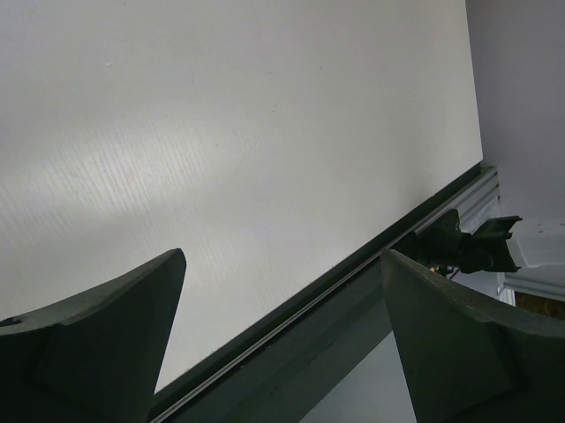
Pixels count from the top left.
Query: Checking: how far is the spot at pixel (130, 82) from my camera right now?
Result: 12.1 in.
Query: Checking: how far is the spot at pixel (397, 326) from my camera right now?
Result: 5.0 in.
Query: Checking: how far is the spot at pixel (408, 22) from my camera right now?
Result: 21.6 in.
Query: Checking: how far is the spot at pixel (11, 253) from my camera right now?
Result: 10.5 in.
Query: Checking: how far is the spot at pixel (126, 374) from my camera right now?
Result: 3.8 in.
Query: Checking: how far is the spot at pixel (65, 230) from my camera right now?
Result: 11.3 in.
